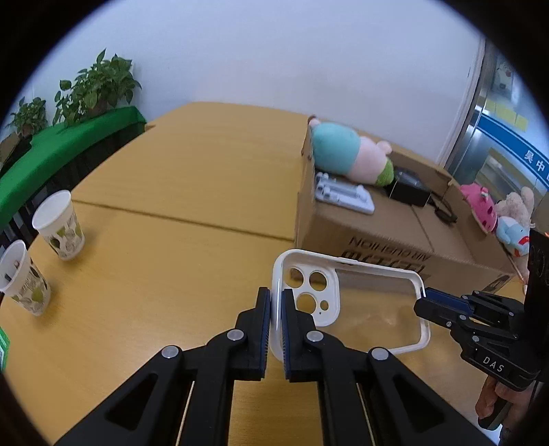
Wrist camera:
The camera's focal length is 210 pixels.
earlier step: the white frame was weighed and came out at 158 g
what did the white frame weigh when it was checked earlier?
158 g
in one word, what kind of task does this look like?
sorting
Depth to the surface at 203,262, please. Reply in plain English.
Looks like 22.8 centimeters.
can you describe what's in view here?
there's a wooden table with a cardboard box holding soft toys and a few gadgets, and two patterned cups off to the left. a white rounded frame and some black gripper parts are in the foreground. leafy plants sit by a green cloth in the back.
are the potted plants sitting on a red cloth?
no, the cloth by the plants is green.
